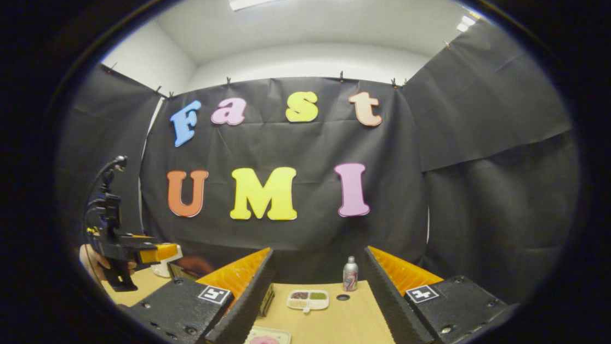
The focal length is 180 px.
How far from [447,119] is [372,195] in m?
0.630

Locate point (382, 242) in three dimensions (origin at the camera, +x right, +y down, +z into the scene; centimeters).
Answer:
(41.3, 43.1, 81.8)

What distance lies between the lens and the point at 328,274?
0.773 metres

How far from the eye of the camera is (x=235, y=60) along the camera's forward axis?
1.215m

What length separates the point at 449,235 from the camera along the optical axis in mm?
608

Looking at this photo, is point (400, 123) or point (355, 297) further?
point (400, 123)

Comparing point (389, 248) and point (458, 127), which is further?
point (389, 248)

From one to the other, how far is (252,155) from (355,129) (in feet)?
1.973

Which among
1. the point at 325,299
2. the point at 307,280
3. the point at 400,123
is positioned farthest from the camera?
the point at 400,123

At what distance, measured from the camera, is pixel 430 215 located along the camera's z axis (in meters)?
0.785

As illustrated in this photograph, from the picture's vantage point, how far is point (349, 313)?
41.0 cm

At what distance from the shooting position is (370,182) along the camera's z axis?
88.5 cm

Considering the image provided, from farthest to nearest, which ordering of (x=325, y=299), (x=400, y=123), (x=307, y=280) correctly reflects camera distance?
(x=400, y=123), (x=307, y=280), (x=325, y=299)

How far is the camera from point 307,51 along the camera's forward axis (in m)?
1.253

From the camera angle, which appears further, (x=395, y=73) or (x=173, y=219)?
(x=395, y=73)

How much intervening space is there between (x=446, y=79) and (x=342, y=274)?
1316 millimetres

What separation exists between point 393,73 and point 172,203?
194.2cm

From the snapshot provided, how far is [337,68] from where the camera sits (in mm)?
1164

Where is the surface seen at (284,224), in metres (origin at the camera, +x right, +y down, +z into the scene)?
(-0.106, 0.296, 0.839)

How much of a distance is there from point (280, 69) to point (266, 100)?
452 millimetres

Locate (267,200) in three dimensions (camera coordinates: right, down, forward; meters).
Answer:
(-0.193, 0.162, 0.869)

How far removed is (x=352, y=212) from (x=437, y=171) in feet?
1.797

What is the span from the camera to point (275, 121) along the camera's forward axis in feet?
3.210
